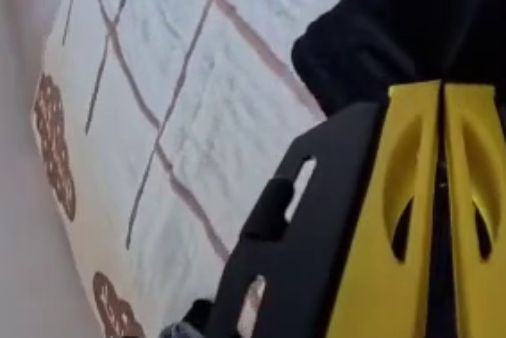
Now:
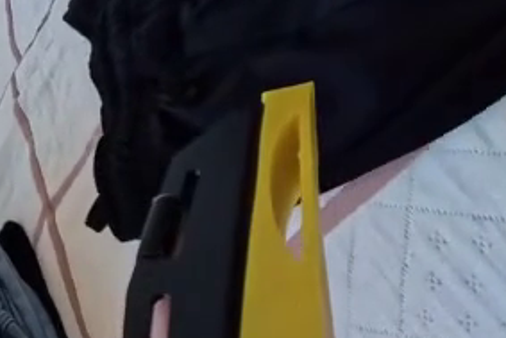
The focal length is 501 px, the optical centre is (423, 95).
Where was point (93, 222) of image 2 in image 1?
hidden
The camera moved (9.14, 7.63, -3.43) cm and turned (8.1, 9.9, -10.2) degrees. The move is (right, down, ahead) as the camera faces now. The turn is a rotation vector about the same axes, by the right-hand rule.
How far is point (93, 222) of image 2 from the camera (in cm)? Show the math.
Same point in image 1: hidden, so can't triangulate
Depth ≈ 31.7 cm
